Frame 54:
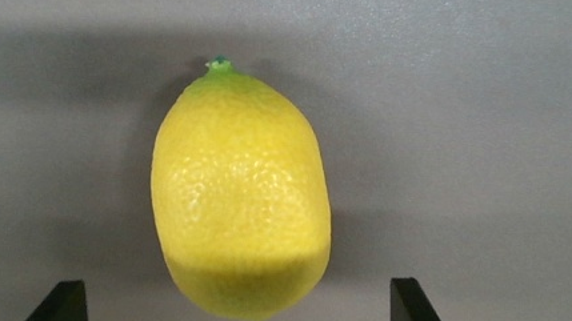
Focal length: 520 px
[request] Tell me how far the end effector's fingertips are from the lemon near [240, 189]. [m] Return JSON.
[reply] {"value_m": 0.033}
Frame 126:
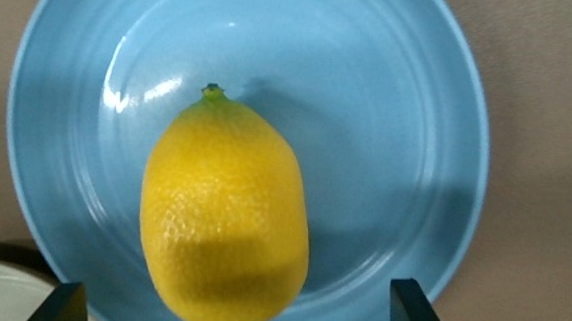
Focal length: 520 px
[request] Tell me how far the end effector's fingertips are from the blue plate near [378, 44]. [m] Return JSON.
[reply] {"value_m": 0.105}
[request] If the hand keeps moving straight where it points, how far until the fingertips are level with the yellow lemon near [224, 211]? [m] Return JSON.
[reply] {"value_m": 0.005}
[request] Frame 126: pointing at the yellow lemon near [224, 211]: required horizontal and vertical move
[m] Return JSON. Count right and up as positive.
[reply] {"right_m": -0.005, "up_m": 0.023}
